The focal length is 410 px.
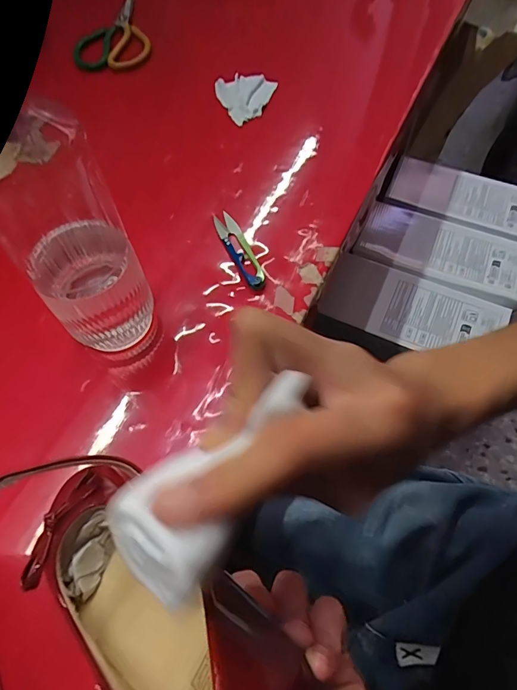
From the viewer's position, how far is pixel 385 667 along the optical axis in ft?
1.098

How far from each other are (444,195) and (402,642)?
64.6 cm

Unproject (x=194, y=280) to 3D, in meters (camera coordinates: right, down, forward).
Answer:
(-0.060, -0.060, 0.388)

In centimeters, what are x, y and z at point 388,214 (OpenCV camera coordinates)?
(21.3, -21.4, 67.5)

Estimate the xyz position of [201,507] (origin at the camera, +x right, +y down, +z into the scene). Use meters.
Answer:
(-0.018, 0.053, 0.134)

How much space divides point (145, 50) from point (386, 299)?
449 mm

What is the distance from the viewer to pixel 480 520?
0.376 m

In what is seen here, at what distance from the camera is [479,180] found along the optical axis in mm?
667

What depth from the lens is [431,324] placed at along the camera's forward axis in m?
0.575

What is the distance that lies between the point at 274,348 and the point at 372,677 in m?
0.327

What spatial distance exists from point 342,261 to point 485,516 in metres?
0.392

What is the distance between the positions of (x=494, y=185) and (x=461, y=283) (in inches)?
7.53

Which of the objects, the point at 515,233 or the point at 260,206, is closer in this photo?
the point at 260,206

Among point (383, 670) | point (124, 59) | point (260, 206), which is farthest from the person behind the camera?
point (124, 59)

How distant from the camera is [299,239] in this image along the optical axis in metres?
0.414

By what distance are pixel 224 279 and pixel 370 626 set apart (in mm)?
334

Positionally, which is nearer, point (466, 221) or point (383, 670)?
point (383, 670)

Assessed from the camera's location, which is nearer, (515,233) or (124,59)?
(124,59)

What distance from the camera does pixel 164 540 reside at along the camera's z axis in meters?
0.131

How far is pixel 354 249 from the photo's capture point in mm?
630

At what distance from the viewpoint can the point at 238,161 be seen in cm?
44.6

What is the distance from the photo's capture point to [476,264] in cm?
62.4

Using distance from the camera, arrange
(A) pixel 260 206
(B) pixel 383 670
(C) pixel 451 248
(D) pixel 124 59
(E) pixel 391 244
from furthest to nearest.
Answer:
(E) pixel 391 244
(C) pixel 451 248
(D) pixel 124 59
(A) pixel 260 206
(B) pixel 383 670
